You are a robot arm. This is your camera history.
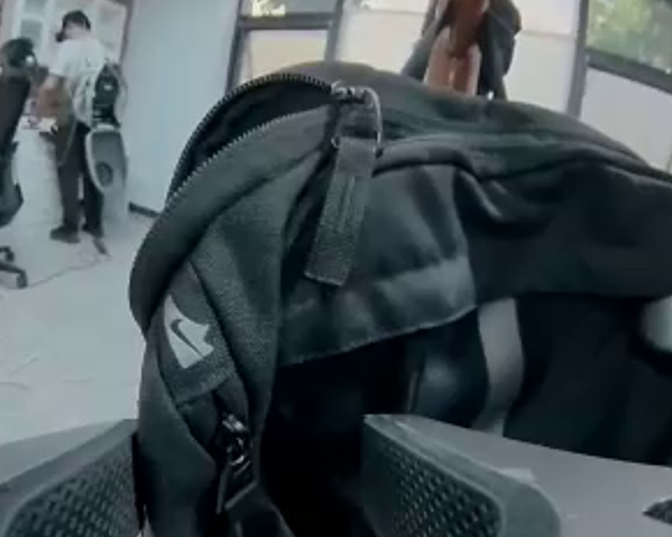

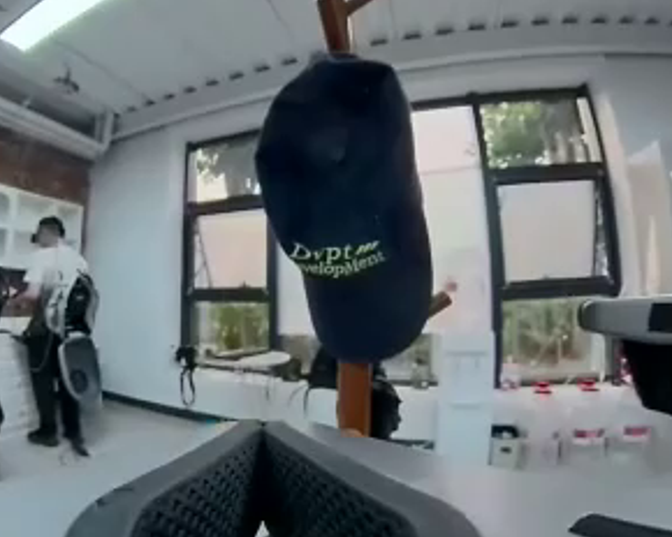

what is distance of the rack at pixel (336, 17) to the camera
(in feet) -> approx. 1.0 ft
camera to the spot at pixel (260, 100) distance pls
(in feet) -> approx. 8.6 ft
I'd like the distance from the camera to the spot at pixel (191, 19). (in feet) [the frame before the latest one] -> approx. 7.7 ft
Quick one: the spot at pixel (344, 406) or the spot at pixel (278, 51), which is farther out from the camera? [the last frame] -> the spot at pixel (278, 51)
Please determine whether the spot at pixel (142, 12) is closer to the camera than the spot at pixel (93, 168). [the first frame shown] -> no
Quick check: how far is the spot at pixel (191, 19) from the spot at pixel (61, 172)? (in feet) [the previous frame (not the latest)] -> approx. 5.6 ft
